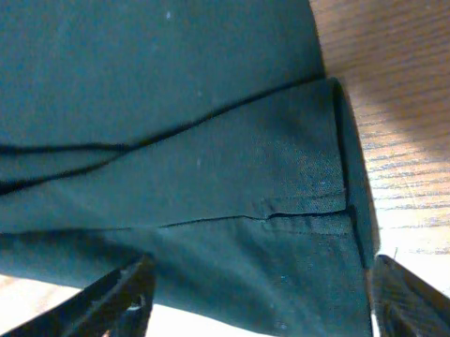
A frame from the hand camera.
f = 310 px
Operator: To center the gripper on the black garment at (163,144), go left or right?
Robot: Left
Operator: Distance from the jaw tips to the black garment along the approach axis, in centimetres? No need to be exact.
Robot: 11 centimetres
